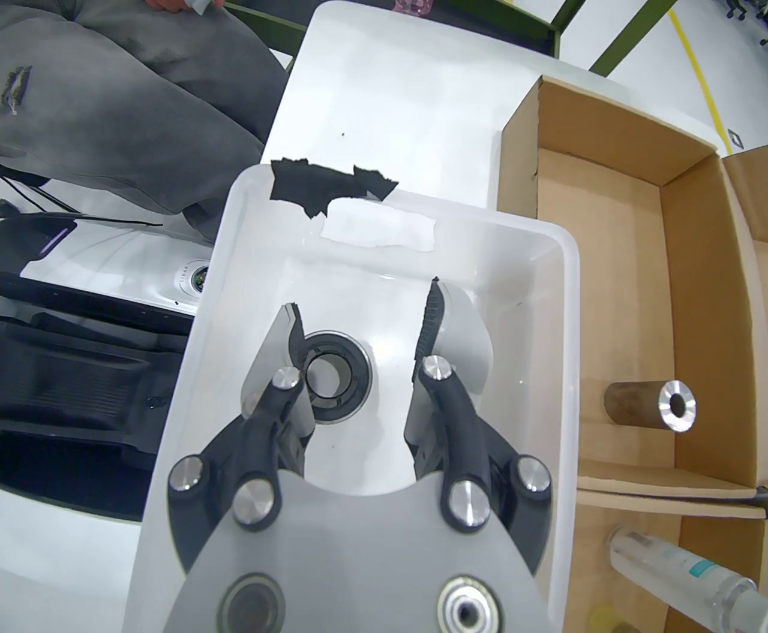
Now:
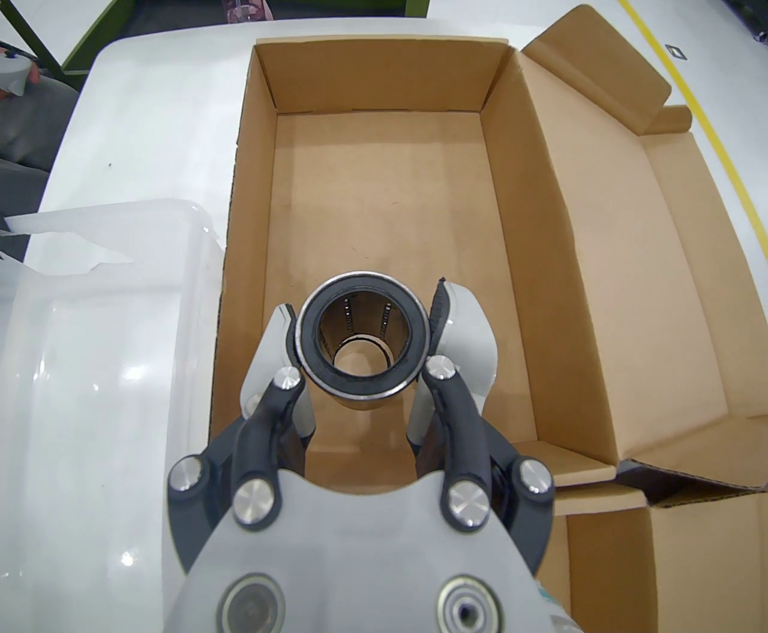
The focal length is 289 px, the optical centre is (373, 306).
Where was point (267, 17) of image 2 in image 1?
[427, 9]
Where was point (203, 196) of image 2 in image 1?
[437, 194]
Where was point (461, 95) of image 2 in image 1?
[657, 171]
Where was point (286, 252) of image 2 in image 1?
hidden
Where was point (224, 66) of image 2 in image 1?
[451, 68]
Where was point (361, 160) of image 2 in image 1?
[573, 202]
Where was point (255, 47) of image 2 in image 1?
[541, 82]
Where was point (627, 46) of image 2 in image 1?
out of view
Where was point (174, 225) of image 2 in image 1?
[530, 244]
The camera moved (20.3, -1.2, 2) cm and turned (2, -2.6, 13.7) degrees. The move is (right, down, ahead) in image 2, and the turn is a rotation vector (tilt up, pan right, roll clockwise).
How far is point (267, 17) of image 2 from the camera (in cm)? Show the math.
Same point in image 1: (427, 9)
Lens distortion: too large to triangulate
Depth by eye ≈ 54.2 cm
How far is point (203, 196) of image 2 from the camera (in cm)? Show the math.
Same point in image 1: (437, 194)
Lens distortion: small
Corrected for the turn = (437, 194) rotated by (-2, 2.6, -13.7) degrees = (423, 191)
Shift in x = 423 - 203 = 220 px
Pixels from centre = 423 - 373 = 50 px
Depth = (focal length × move right - pixels from centre × move ahead) / shift = (289 × 20.3 - 50 × 2) / 220 = (5866.7 - 100) / 220 = 5766.7 / 220 = 26.2 cm
